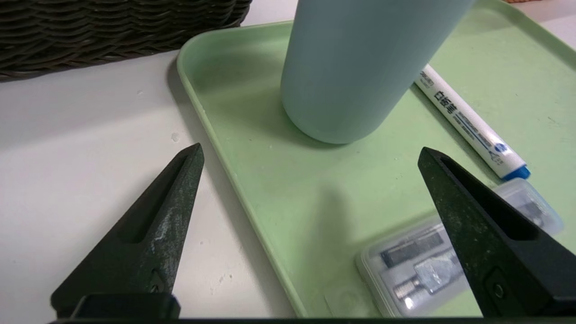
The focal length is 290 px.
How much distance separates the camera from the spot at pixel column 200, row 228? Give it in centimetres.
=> About 13.6 centimetres.
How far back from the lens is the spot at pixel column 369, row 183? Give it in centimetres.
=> About 16.8 centimetres.
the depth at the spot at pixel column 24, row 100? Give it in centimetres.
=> About 15.2 centimetres.
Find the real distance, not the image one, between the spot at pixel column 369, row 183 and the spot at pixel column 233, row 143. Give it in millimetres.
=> About 81 millimetres.
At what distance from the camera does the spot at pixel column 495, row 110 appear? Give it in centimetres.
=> About 23.6 centimetres.
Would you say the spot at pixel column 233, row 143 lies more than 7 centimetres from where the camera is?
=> Yes.
